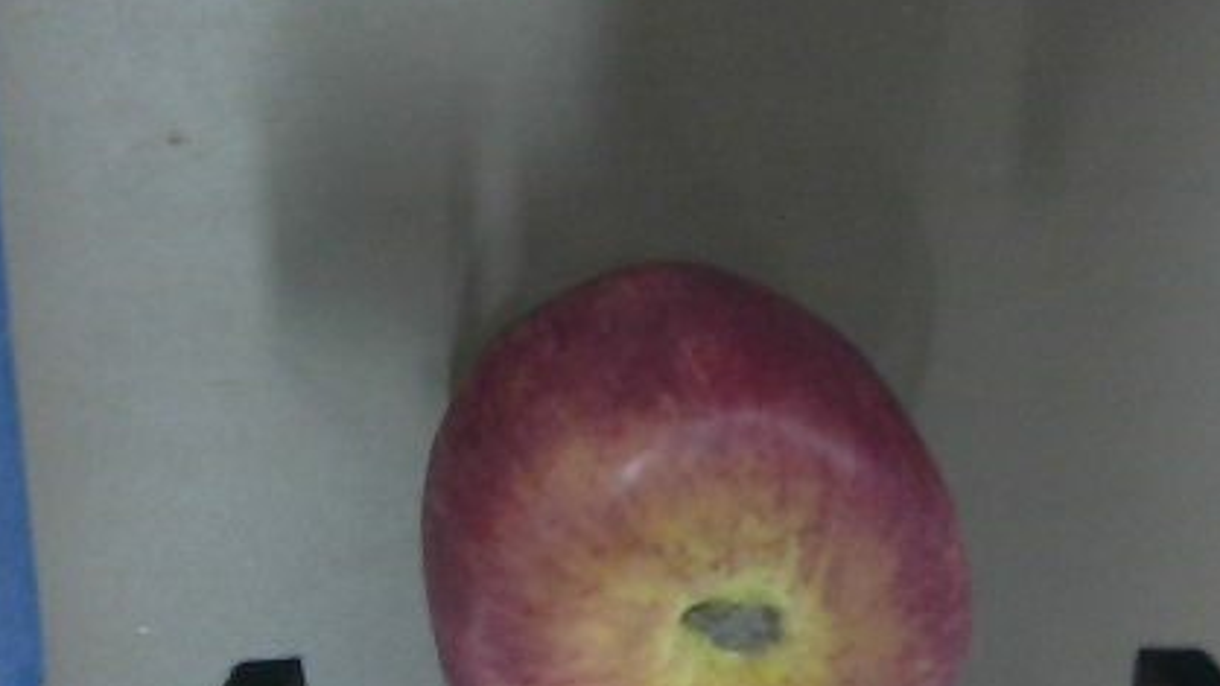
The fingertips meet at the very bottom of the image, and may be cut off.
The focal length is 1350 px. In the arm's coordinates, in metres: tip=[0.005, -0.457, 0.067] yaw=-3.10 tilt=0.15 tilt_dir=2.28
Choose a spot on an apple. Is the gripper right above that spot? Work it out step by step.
Apple: pixel (693, 559)
Spot straight below the gripper: (702, 652)
Offset right in the picture ~ 0.000 m
Offset up in the picture ~ 0.013 m
Picture right, in the arm's axes = (cos(yaw), sin(yaw)) = (cos(-3.10), sin(-3.10)) = (-0.999, -0.042)
Picture up, in the arm's axes = (-sin(yaw), cos(yaw)) = (0.042, -0.999)
Move = offset right * picture right + offset up * picture up = 0.000 * (-0.999, -0.042) + 0.013 * (0.042, -0.999) = (0.001, -0.013) m
New position = tip + move = (0.005, -0.457) + (0.001, -0.013) = (0.006, -0.470) m
Distance to move = sqrt(0.001**2 + (-0.013)**2) = 0.013 m
Lined up (within 0.02 m)? 0.013 < 0.02, so yes
